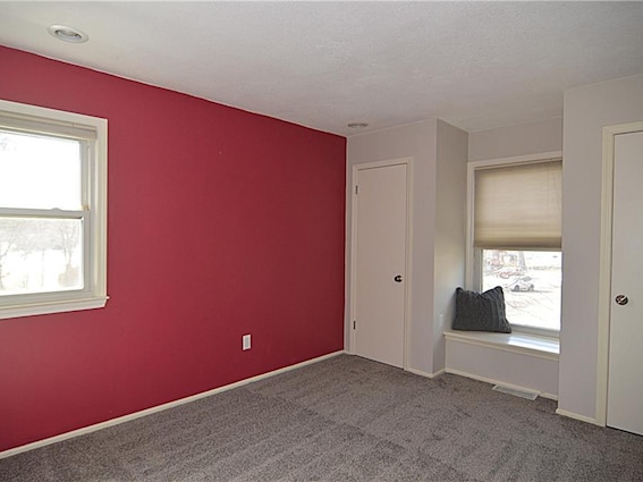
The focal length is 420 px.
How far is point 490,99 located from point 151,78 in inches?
100

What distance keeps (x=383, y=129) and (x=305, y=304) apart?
1.94 meters

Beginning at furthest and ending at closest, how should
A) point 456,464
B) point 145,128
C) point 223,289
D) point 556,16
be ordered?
point 223,289 → point 145,128 → point 456,464 → point 556,16

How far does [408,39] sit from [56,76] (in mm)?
2140

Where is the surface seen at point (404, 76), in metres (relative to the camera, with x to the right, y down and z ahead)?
(0.55, -1.11, 2.83)

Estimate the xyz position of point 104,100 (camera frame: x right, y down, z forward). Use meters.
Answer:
(-1.46, -0.95, 2.76)

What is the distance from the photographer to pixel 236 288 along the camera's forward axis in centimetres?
357

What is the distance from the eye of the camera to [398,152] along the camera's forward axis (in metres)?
4.16

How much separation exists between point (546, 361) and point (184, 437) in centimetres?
288

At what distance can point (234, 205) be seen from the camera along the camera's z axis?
3.53m

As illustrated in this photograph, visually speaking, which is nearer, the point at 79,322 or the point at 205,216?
the point at 79,322

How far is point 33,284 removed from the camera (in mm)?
2522

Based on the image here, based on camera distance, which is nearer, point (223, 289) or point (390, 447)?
point (390, 447)

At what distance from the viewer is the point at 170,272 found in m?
3.11

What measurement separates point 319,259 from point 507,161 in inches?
81.7

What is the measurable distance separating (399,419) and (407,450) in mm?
434

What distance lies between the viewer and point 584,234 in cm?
304

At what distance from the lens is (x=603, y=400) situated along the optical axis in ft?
9.74

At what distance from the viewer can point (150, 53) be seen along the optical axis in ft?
8.06

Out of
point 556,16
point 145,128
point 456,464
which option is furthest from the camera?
point 145,128

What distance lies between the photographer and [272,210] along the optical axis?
12.7 ft

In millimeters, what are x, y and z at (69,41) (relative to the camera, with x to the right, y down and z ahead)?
(-1407, -1115, 2287)

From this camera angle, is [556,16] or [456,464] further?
[456,464]
